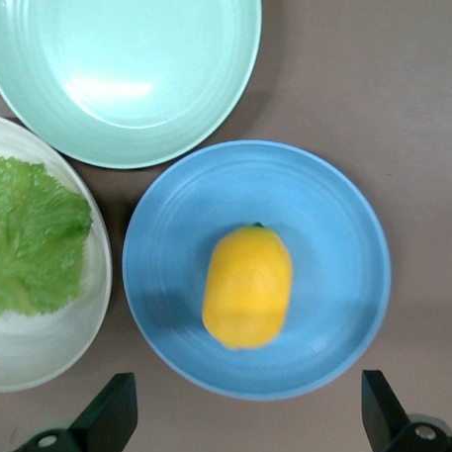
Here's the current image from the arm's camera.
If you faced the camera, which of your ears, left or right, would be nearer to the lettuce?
Right

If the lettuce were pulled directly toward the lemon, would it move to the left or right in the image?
Right

